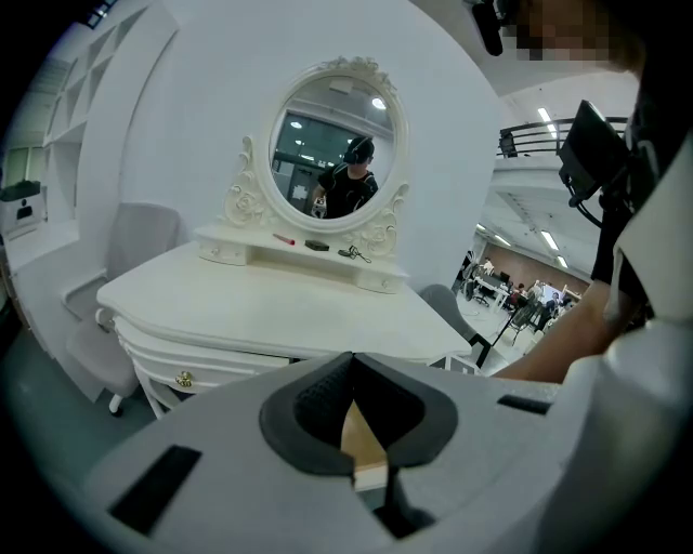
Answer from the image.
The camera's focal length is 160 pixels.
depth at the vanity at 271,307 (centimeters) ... 35.0
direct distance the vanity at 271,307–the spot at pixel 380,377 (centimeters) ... 33.6
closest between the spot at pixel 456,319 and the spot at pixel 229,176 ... spot at pixel 229,176
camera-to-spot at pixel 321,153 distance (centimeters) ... 50.9
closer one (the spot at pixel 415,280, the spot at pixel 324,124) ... spot at pixel 324,124
